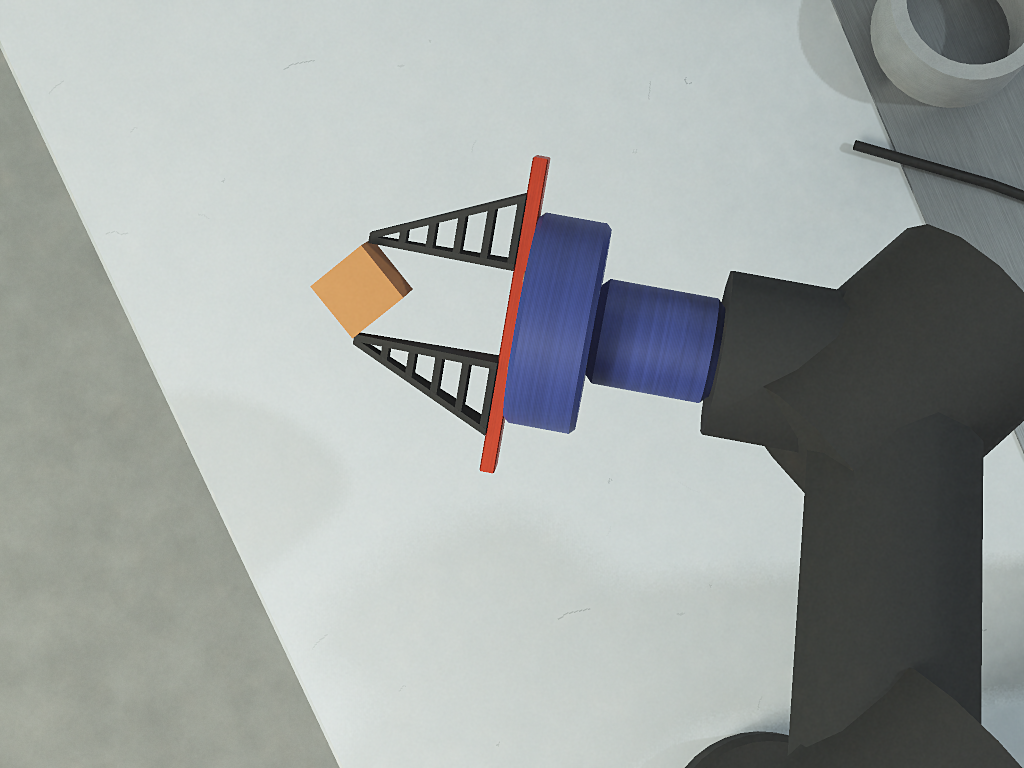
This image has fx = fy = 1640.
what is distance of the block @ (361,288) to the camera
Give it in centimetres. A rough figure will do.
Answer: About 63 cm.
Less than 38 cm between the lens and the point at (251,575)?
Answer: No.
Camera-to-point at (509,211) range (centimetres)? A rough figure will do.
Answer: About 97 cm.
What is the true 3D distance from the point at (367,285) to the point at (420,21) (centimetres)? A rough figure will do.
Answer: About 40 cm.
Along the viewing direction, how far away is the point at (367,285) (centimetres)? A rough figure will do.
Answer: About 63 cm.
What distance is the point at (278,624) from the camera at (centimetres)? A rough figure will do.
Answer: About 92 cm.
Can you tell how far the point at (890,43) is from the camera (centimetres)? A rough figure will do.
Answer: About 96 cm.
